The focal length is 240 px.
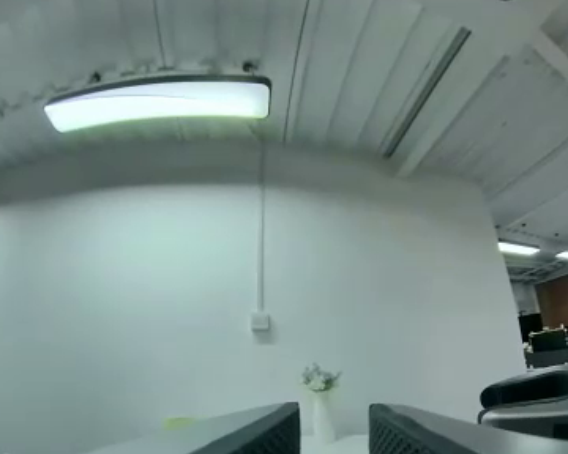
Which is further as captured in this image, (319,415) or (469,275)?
(469,275)

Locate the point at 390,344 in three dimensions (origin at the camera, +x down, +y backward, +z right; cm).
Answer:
(68.5, -118.8, 62.3)

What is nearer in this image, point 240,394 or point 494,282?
point 240,394

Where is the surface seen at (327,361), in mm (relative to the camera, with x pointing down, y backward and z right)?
(723, -1125, 217)

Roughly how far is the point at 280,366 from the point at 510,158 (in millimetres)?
2654

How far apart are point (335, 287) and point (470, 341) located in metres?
1.121

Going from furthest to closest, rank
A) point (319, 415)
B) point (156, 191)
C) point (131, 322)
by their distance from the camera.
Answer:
point (156, 191), point (131, 322), point (319, 415)

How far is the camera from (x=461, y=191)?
1.902 m

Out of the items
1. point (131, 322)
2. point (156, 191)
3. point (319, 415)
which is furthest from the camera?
point (156, 191)

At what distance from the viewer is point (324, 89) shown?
58.62 inches

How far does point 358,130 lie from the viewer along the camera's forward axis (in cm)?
177.8

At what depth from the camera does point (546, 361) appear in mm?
1900

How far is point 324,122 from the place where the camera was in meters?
1.743

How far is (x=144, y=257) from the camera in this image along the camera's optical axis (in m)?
1.380

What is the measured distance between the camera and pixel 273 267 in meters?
1.382

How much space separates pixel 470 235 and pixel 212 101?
209.4 cm

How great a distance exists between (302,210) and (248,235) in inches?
15.22

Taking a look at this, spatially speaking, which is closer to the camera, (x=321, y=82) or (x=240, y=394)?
(x=240, y=394)

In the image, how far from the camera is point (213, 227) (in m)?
1.490

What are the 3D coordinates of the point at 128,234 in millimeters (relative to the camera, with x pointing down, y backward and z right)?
(6, -1452, -985)

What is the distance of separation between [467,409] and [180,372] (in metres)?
1.879

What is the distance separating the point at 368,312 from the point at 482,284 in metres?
1.095

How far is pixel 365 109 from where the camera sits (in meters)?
1.601
